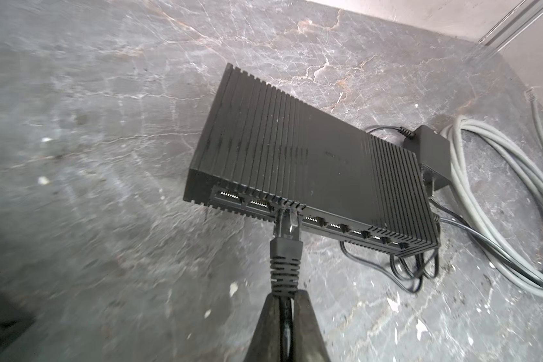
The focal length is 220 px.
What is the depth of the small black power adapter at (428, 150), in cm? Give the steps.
Physical size: about 5.5 cm
Edge pixels: (417, 128), (447, 185)
Apparent size = sqrt((447 - 417)^2 + (185 - 128)^2) = 64 px
Depth = focal length * physical size / apparent size = 220 * 5.5 / 64 = 18.9 cm
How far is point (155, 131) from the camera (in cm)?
14.7
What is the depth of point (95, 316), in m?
0.10
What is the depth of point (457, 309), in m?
0.17
